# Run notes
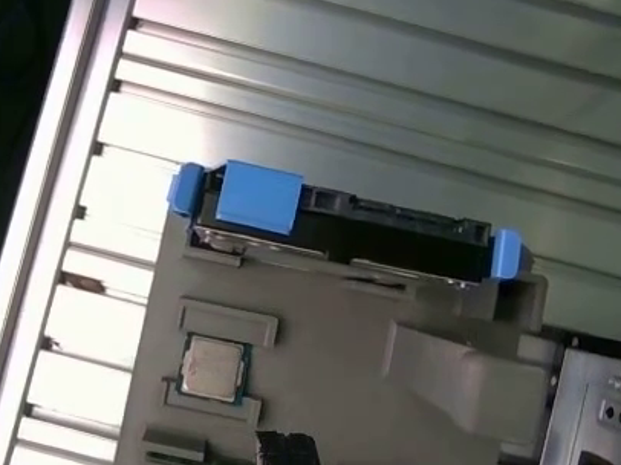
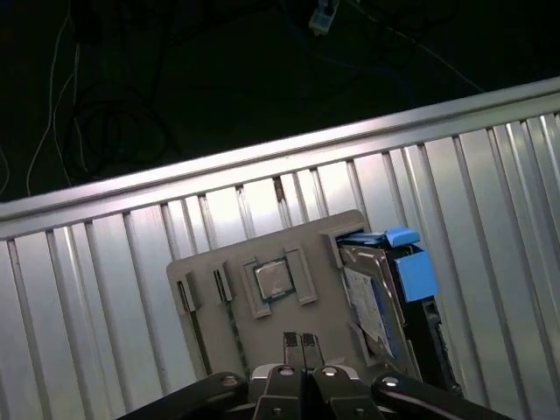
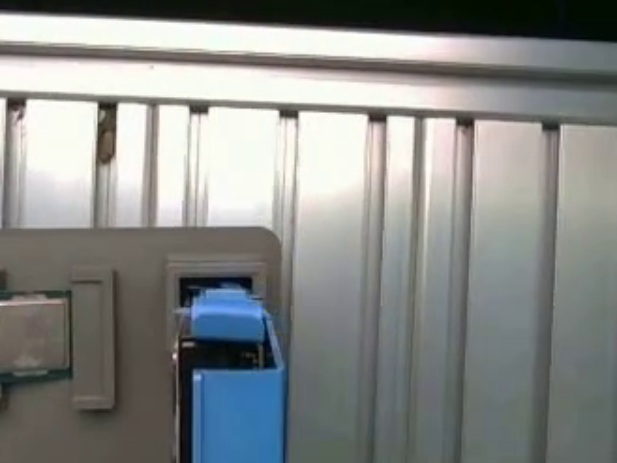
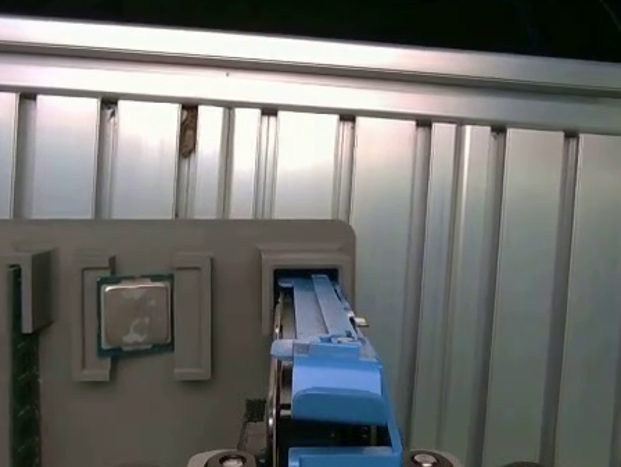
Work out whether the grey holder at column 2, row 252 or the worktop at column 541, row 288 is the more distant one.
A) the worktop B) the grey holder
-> A)
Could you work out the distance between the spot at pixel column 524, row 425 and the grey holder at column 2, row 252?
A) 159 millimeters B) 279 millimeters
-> B)
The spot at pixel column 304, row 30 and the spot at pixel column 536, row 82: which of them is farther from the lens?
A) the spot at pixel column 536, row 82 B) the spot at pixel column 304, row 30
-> B)
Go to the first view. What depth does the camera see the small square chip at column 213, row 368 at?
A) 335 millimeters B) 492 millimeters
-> A)
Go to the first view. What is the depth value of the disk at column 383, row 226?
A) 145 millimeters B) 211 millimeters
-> B)
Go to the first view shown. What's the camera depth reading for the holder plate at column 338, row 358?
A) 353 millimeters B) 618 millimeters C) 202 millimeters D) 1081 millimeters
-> A)
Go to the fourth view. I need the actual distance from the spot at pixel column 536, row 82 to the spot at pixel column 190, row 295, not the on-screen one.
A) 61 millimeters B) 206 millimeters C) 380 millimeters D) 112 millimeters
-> B)
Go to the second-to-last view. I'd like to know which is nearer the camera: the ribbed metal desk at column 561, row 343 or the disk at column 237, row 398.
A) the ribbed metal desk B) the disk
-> B)
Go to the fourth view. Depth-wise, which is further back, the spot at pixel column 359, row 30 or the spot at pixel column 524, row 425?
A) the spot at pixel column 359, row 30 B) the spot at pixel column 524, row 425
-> A)
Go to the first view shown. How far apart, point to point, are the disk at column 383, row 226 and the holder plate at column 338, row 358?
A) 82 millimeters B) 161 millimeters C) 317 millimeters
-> B)
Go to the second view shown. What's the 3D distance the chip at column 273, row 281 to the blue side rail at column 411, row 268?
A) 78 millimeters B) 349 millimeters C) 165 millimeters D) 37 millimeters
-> C)
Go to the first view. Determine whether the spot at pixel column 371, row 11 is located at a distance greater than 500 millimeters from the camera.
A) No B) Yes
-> A)
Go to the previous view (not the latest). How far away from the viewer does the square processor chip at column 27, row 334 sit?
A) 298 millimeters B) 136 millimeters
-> A)
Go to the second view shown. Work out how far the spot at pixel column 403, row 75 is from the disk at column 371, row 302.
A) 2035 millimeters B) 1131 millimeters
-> B)
